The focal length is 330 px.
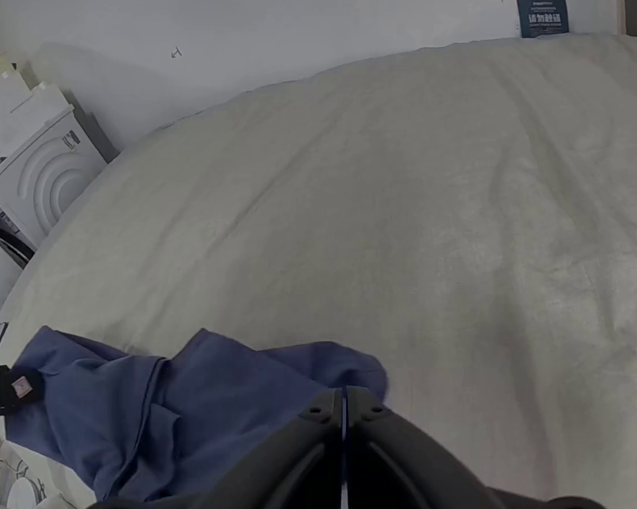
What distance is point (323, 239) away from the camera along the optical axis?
0.356 meters

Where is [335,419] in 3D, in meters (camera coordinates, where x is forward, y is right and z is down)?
(0.083, 0.004, 0.046)

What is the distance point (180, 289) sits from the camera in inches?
15.41

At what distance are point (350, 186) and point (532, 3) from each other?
38.11 inches

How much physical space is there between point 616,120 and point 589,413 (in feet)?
1.345

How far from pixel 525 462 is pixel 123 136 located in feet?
5.873

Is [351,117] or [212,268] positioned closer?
[212,268]

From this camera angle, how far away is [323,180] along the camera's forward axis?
1.432 ft

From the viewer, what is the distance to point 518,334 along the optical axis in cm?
20.7

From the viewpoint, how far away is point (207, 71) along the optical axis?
1.078 m

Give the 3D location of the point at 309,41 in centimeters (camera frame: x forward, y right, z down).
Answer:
(94.4, -3.9, -71.2)

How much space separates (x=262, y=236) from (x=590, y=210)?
368mm

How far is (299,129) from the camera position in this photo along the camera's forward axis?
595mm

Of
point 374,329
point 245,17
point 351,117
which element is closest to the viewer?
point 374,329

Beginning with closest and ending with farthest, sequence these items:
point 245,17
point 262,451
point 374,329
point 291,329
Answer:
1. point 262,451
2. point 374,329
3. point 291,329
4. point 245,17

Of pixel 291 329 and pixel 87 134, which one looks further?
pixel 87 134

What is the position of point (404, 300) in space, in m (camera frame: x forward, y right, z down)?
(0.268, 0.072, 0.040)

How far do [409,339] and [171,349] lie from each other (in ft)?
0.827

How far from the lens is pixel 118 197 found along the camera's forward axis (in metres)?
0.776

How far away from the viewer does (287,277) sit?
1.104 ft

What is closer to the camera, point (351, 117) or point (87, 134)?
point (351, 117)

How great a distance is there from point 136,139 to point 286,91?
0.940 metres

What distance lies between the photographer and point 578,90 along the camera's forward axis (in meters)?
0.377
